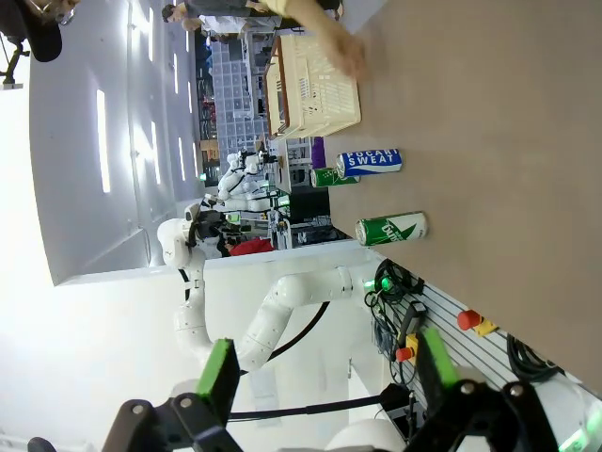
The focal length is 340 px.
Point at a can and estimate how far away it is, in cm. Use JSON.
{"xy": [408, 226], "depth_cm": 61.9}
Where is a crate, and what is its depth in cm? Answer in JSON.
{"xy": [312, 98], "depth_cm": 83.5}
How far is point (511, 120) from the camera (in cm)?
37.2
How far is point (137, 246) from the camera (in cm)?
361.4
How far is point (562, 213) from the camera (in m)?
0.313
